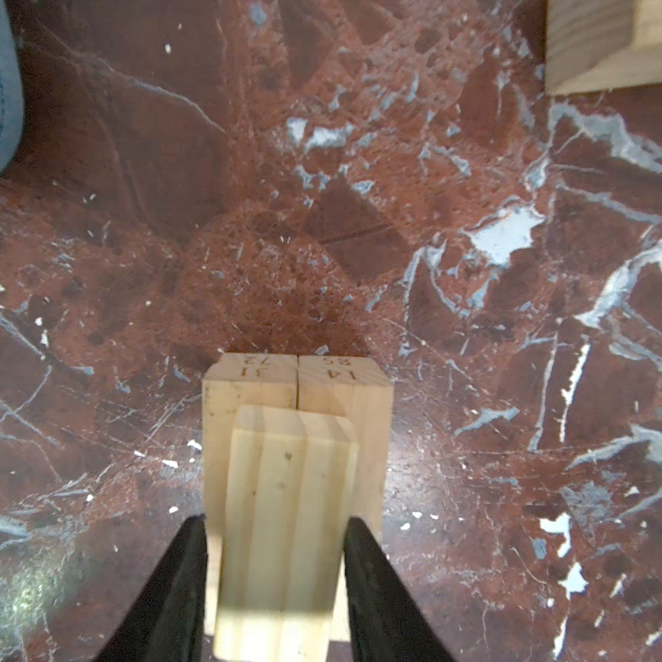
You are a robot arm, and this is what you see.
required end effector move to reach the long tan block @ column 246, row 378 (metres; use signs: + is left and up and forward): +0.01, +0.03, +0.02
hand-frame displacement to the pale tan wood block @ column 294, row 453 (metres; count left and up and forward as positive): +0.00, +0.03, +0.00
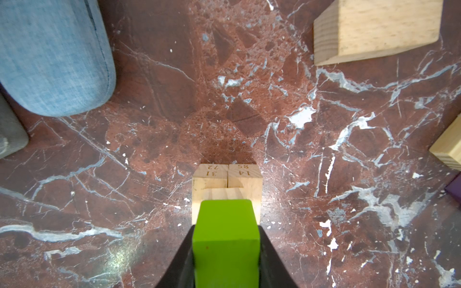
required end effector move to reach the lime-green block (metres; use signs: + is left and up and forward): +0.00, +0.02, -0.01
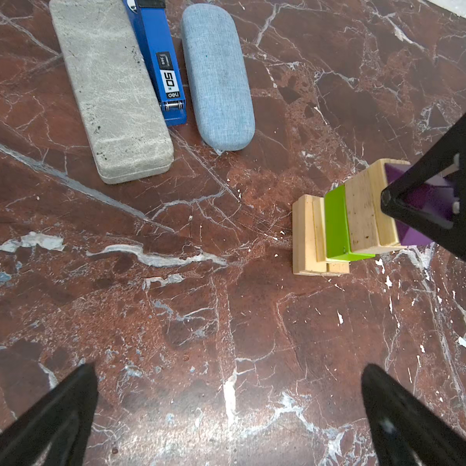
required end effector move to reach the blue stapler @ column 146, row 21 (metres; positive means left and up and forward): +0.08, +0.14, +0.24
